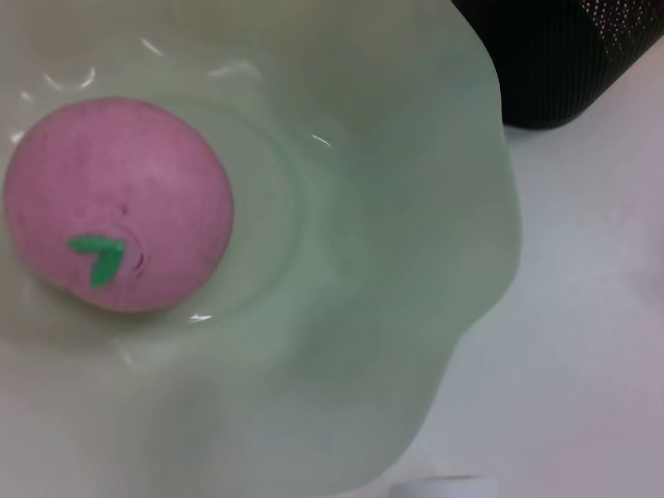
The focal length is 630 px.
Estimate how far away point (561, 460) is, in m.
0.23
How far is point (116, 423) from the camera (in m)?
0.20
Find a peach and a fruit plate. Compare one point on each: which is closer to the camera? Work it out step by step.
Peach: pixel (117, 203), depth ≈ 17.4 cm
Fruit plate: pixel (415, 260), depth ≈ 21.4 cm
Compare the depths: 17.4 < 21.4
Closer to the camera: peach
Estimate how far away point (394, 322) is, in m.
0.20
